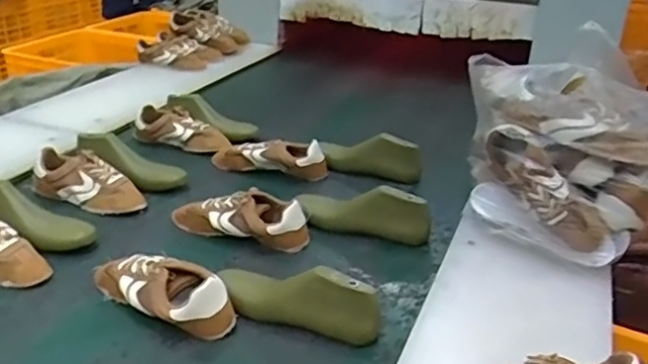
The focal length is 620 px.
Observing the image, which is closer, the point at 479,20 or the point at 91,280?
the point at 91,280

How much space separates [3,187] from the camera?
1.03 m

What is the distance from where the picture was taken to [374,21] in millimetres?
2201

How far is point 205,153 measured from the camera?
1434 millimetres

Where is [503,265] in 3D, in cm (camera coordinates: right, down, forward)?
(28.7, 13.4, 98.9)

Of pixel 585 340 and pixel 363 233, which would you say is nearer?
pixel 585 340

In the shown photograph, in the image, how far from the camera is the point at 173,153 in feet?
4.57

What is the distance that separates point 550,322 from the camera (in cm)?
97.7

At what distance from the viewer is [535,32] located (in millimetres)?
2234

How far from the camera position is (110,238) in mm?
1051

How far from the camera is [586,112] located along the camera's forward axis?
38.18 inches

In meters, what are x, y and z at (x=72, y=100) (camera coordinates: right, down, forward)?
(-0.640, -0.208, 1.580)

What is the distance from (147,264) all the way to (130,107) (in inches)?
29.57

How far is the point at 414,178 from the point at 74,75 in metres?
1.26

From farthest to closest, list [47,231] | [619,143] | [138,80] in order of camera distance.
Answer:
[138,80] → [47,231] → [619,143]

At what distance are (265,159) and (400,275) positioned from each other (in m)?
0.44

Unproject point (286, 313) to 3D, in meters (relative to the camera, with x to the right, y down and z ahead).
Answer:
(-0.052, 0.185, 0.875)

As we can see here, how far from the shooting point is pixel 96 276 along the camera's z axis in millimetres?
932

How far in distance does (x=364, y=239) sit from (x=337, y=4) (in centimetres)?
126.0

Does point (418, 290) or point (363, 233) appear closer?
point (418, 290)

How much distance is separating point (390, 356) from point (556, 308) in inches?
12.37

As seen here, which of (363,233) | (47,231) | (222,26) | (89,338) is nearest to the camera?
(89,338)

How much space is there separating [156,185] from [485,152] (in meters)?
0.64
